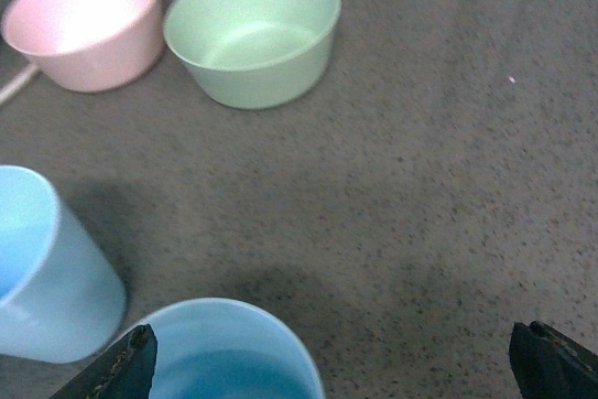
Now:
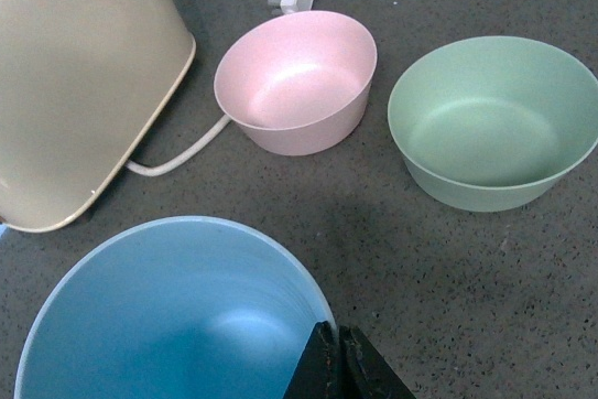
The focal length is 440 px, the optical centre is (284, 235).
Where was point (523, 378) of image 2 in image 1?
[301, 229]
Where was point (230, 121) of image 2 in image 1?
[38, 72]
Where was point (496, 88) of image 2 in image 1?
[271, 14]
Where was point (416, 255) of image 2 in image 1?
[210, 152]
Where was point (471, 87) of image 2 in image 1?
[251, 15]
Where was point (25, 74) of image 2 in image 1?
out of view
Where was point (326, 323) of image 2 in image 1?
on the gripper
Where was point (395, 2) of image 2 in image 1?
out of view
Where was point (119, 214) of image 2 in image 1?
out of view
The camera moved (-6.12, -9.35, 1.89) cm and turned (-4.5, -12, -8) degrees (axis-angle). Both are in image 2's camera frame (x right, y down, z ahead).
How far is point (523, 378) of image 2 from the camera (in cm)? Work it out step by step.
Same point in image 1: (301, 229)
Lens distortion: small
Corrected for the turn = (301, 229) rotated by (4.5, 12, 8) degrees = (399, 203)
Shift in y = 203 - 378 = -175 px
Pixels from centre = 203 - 235 = -32 px
Depth = (focal length * move down - pixels from centre * move ahead) / shift = (440 * (-9.35) - (-32) * 1.89) / (-175) = (-4114 - (-60.48)) / (-175) = -4053.52 / (-175) = 23.2 cm
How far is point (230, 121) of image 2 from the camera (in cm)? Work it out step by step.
Same point in image 1: (38, 72)
Lens distortion: small
Corrected for the turn = (38, 72) rotated by (4.5, 12, 8) degrees = (167, 22)
Shift in y = 22 - 121 = -99 px
Pixels from centre = 22 - 235 = -213 px
Depth = (focal length * move down - pixels from centre * move ahead) / shift = (440 * (-9.35) - (-213) * 1.89) / (-99) = (-4114 - (-402.57)) / (-99) = -3711.43 / (-99) = 37.5 cm
